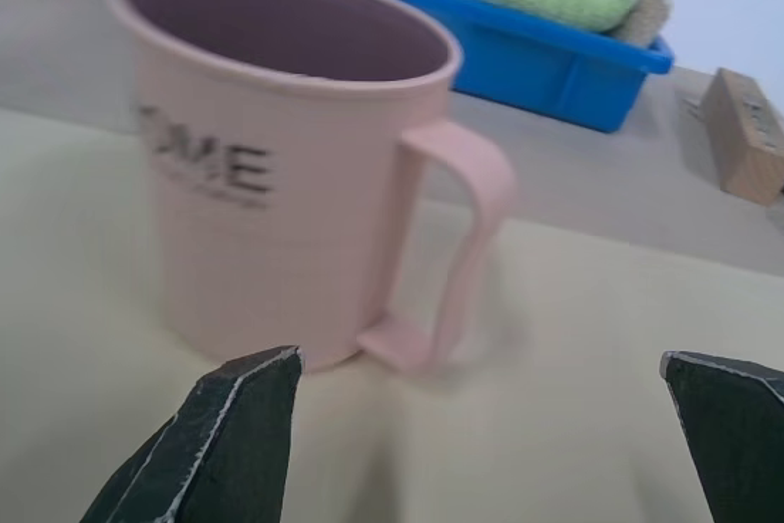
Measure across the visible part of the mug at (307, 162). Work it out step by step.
True size ~ 8.1 cm
Edge pixels: (153, 193), (469, 131)
Size in the image = sqrt((469 - 153)**2 + (193 - 131)**2) = 322 px
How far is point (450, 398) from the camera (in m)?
0.18
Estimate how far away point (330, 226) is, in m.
0.14
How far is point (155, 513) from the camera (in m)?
0.06
